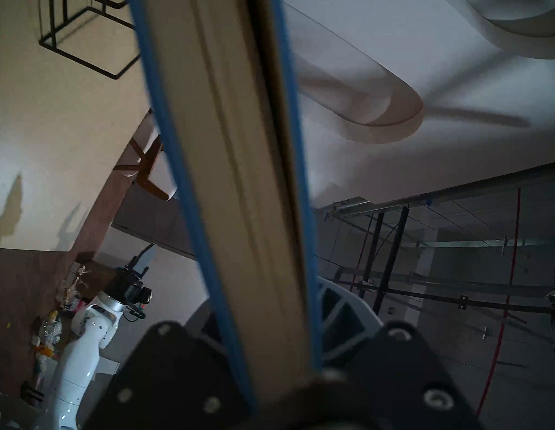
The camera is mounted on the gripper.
When you look at this photo, can you tell me which of the two, the point at (474, 369) or the point at (308, 84), is positioned farther away from the camera that took it?
(A) the point at (474, 369)
(B) the point at (308, 84)
(A) the point at (474, 369)
When you look at this photo, can you tell me which of the two, the point at (159, 273) or the point at (44, 239), is positioned farther away from the camera that took it?
(A) the point at (44, 239)
(B) the point at (159, 273)
(B) the point at (159, 273)
When you look at this photo, can you tell me which of the two, the point at (169, 249) or the point at (40, 236), is positioned farther away from the camera that took it?
(A) the point at (40, 236)
(B) the point at (169, 249)
(B) the point at (169, 249)
Taking depth into account, what's the distance between the point at (44, 239) and the point at (308, 84)?
(A) 6 ft
(B) 2 ft
(C) 3 ft
(A) 6 ft
depth of the point at (391, 111)
(A) 6 ft
(B) 1 ft
(C) 3 ft
(A) 6 ft
Estimate the real-world distance between the point at (159, 273) and the point at (391, 111).
(A) 23 ft
(B) 13 ft
(B) 13 ft
Kindly provide the distance between the point at (169, 249) and the point at (474, 369).
(A) 83 ft
(B) 48 ft
(C) 16 ft
(D) 28 ft
(C) 16 ft
